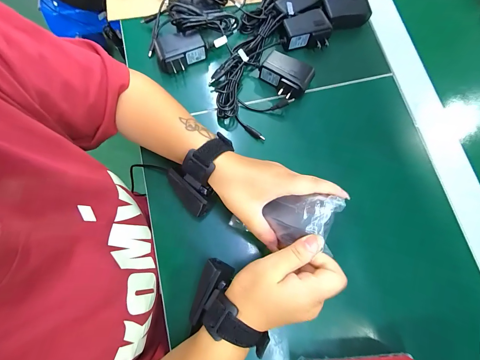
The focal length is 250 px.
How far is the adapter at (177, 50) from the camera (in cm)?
37.2
